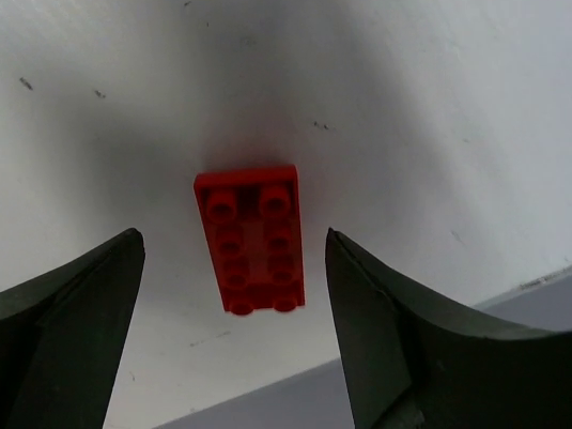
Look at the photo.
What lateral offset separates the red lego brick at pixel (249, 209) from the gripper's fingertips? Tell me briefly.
Approximately 0.7 cm right.

